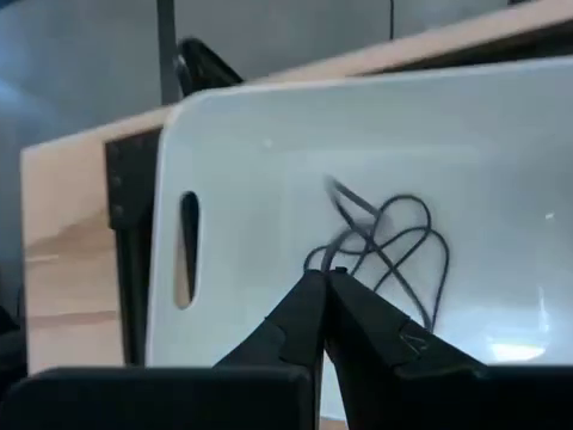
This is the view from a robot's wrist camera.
> how far pixel <250, 116> from pixel <392, 59>
Give it in cm. A rough figure will do.
10 cm
> Would pixel <519, 105> be farther from the viewpoint than pixel <455, 31>? (yes/no)
No
> Range to pixel <525, 146>, in cm? A rough figure will do.
19 cm
> Distance of pixel <250, 116> from the lens, in cm? A rough figure will do.
17 cm
> camera to pixel <127, 50> distance pls
Give it in cm. A rough figure will do.
141 cm
> What's the range from the camera to pixel <392, 59>, in cm? A rough figure will do.
21 cm
> Compute the depth of pixel <287, 235> in camera coordinates. Give it in cm. A rough figure will do.
22 cm
> how far is it pixel <519, 105> to pixel <525, 146>
Give it in cm. A rough figure will do.
7 cm
